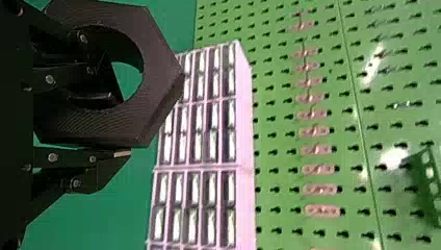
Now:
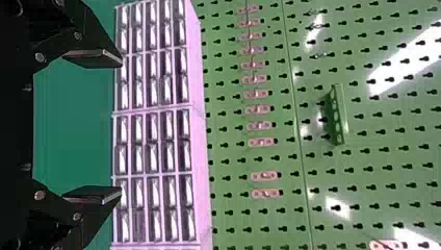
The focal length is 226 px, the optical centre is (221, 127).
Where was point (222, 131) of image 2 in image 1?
[273, 192]
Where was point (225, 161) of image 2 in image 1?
[276, 231]
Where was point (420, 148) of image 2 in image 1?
out of view
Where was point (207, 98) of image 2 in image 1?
[257, 151]
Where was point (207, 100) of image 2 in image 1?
[257, 153]
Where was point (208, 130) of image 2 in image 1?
[257, 189]
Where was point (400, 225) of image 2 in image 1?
out of view
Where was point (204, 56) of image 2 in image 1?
[254, 104]
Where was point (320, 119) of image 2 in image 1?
[407, 188]
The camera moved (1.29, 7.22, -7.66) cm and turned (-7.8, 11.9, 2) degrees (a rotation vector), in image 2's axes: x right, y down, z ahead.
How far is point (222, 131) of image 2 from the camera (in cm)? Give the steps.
Same point in image 1: (273, 192)
Lens distortion: small
Corrected for the turn = (273, 192) rotated by (7.8, -11.9, -2) degrees = (226, 158)
Shift in y = 158 - 131 = 27 px
Pixels from centre = 158 - 127 = 31 px
Depth = (focal length * move down - pixels from centre * move ahead) / shift = (226 * 7.22 - 31 * (-7.66)) / 27 = (1631.72 - (-237.46)) / 27 = 1869.18 / 27 = 69.2 cm
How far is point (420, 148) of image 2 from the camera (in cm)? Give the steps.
Same point in image 1: out of view, so can't triangulate
Depth ≈ 60.4 cm
